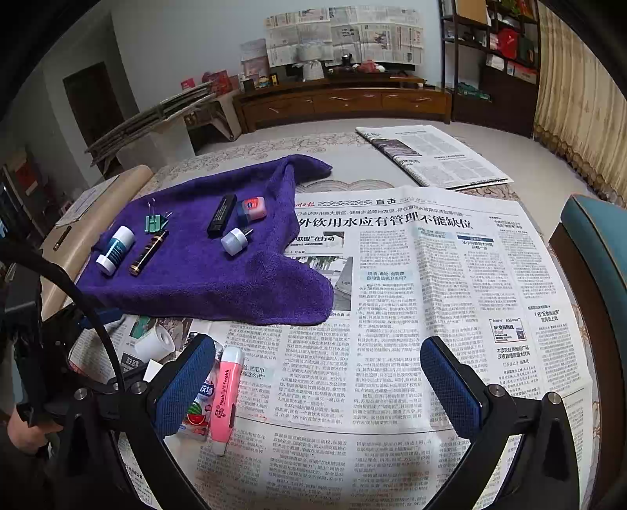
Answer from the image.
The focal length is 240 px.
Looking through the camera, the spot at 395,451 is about 0.119 m away.
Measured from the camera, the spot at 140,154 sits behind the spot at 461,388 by 1.071 m.
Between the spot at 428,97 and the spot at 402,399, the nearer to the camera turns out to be the spot at 402,399.
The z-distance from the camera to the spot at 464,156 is 0.342 m.
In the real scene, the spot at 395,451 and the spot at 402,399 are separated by 0.039 m, point to point.
